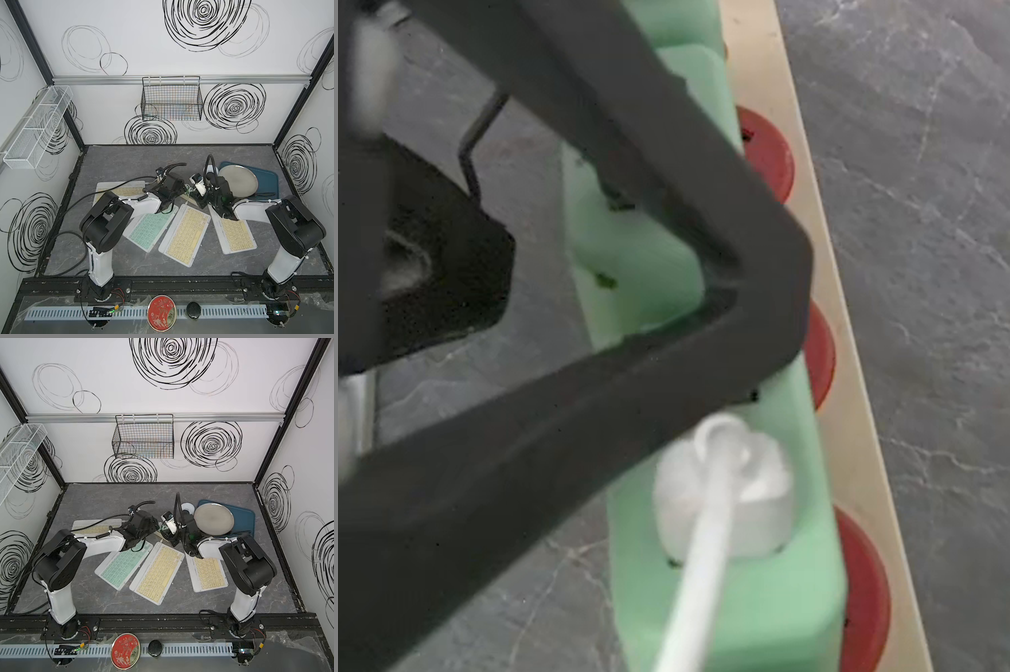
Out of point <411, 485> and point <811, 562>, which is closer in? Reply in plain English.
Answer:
Weighing point <411, 485> against point <811, 562> for camera distance, the nearer is point <411, 485>.
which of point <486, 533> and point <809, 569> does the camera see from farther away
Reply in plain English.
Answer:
Of point <486, 533> and point <809, 569>, the one with the larger depth is point <809, 569>.
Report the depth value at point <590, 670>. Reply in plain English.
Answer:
Measured from the camera, point <590, 670> is 6.8in away.
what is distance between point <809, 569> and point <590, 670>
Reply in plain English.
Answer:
From point <809, 569> to point <590, 670> it is 3.6in.
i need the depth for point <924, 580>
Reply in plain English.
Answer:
The camera is separated from point <924, 580> by 6.9in.
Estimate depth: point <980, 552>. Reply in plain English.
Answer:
The camera is separated from point <980, 552> by 6.9in.
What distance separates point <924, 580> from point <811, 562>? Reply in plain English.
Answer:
Measured point to point, point <924, 580> and point <811, 562> are 3.6in apart.
